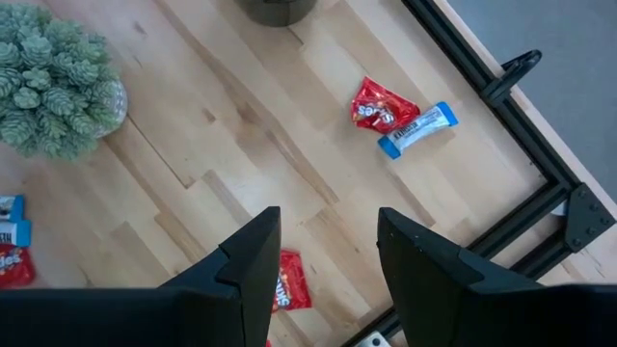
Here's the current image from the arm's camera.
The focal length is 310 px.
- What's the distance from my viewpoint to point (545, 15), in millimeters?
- 1187 millimeters.
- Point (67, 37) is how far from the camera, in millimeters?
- 303 millimeters.
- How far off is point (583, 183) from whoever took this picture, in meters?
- 0.362 meters.
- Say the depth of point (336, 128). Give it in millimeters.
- 392 millimeters.
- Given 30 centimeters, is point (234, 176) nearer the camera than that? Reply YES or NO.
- NO.
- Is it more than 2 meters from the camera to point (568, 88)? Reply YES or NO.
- NO.
